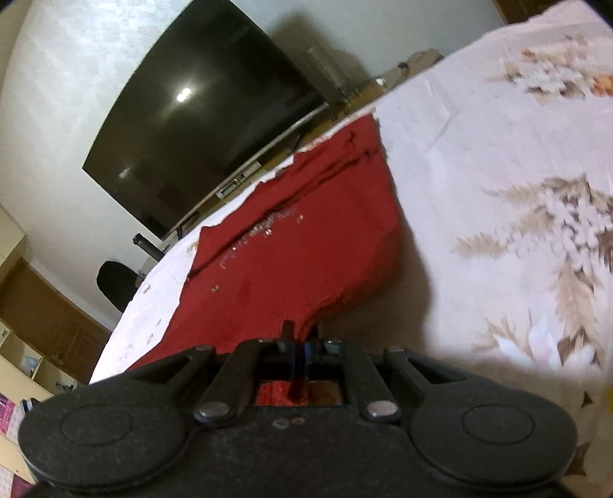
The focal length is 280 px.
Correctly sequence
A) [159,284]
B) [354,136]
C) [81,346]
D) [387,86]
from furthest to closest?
1. [81,346]
2. [387,86]
3. [159,284]
4. [354,136]

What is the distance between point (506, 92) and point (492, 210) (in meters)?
0.229

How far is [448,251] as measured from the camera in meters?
0.194

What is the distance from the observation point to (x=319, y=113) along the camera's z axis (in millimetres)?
1039

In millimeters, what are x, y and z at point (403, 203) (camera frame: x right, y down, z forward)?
(105, -57, 267)

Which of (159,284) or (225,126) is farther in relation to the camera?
(225,126)

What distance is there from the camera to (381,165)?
33.1 cm

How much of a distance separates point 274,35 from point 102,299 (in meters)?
2.996

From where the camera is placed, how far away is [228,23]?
0.734 m

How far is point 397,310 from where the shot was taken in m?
0.193

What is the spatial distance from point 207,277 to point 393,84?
910 millimetres

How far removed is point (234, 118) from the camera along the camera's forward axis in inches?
40.24

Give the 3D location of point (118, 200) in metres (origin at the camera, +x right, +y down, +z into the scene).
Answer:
(-1.029, -0.343, 1.369)

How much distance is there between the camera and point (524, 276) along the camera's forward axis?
5.35 inches

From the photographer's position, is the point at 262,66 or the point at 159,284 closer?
the point at 159,284

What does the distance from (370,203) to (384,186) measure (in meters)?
0.028

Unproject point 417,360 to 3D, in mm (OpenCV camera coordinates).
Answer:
(38, 32, 82)

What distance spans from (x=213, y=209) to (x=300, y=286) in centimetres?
118.7

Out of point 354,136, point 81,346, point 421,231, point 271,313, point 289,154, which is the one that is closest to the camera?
point 421,231

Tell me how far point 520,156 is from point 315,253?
23.2 cm

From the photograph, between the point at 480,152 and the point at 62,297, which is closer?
the point at 480,152

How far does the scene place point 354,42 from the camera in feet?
3.101

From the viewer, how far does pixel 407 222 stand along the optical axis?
246 millimetres
